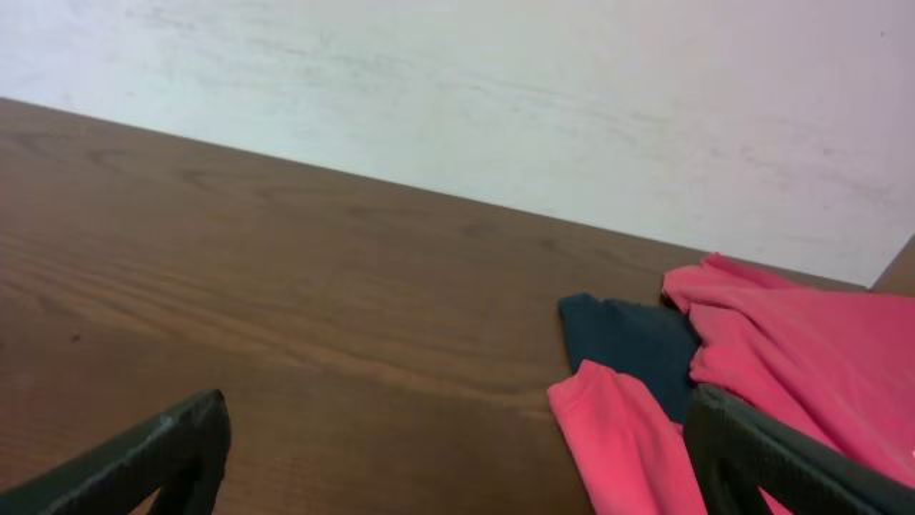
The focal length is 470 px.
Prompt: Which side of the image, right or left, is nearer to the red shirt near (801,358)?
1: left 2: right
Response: 2

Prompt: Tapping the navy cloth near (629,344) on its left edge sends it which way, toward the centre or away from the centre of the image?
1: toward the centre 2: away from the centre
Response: 2

